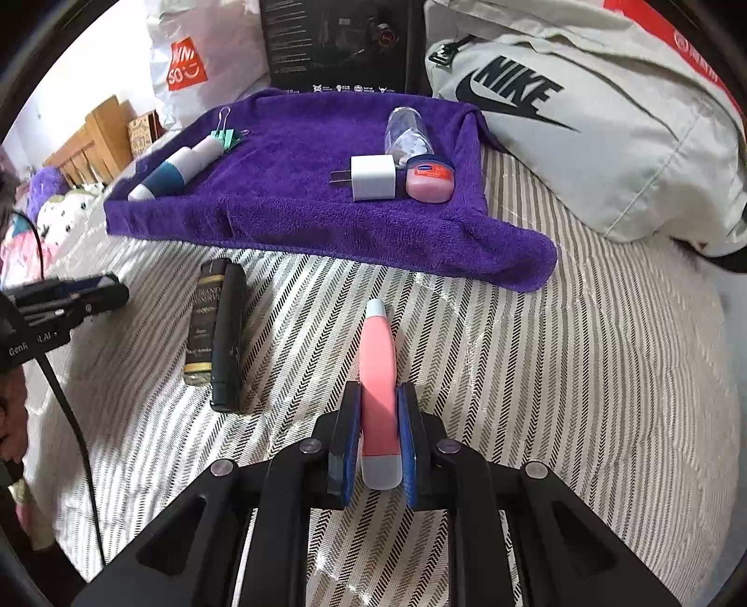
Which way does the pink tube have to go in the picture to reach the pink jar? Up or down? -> up
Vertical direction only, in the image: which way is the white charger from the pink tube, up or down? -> up
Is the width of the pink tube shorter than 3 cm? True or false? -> true
